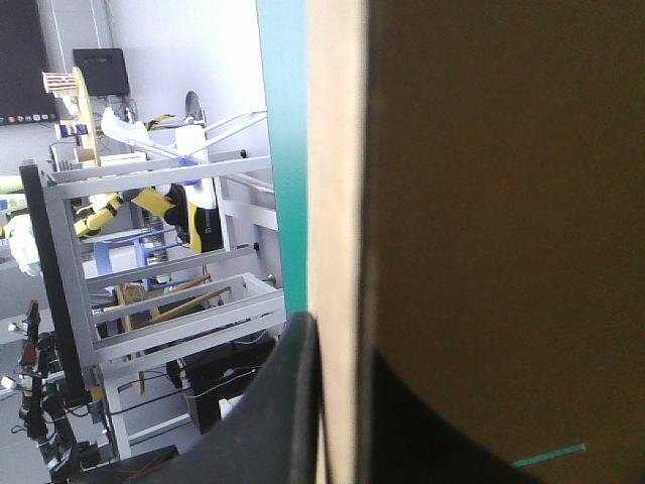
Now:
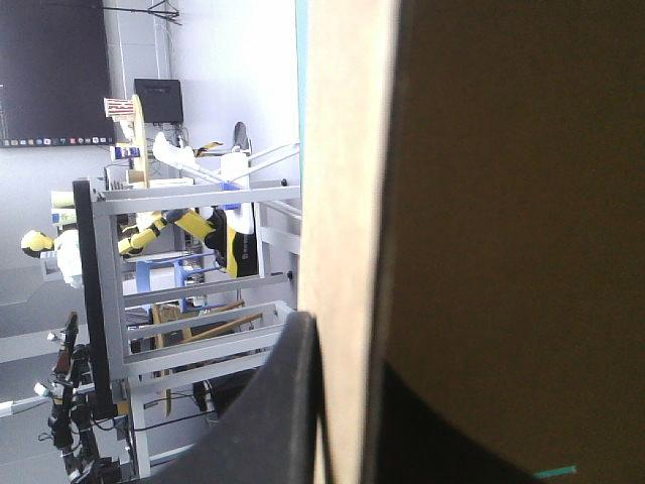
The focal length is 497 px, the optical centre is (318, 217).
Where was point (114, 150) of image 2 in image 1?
[59, 128]
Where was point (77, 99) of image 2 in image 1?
[12, 75]
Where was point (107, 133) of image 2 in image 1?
[49, 109]
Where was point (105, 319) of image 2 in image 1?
[69, 307]
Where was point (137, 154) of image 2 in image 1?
[84, 131]
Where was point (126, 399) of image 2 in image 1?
[99, 385]
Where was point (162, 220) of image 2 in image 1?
[118, 199]
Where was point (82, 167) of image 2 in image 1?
[25, 148]
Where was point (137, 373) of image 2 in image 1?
[108, 358]
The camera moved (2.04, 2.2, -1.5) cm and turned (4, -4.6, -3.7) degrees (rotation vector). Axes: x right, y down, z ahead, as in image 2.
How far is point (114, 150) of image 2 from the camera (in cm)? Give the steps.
Match in image 1: (59, 128)
Lens distortion: small
Corrected for the turn = (59, 128) rotated by (-4, 4.6, 3.7) degrees = (115, 152)
Parallax in y = 152 − 150 = 2 px, too small to triangulate
Depth ≈ 576.2 cm
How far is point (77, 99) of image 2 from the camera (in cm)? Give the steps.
Match in image 1: (12, 75)
Lens distortion: small
Corrected for the turn = (12, 75) rotated by (-4, 4.6, 3.7) degrees = (77, 100)
Parallax in y = 100 − 99 = 1 px, too small to triangulate
Depth ≈ 572.4 cm
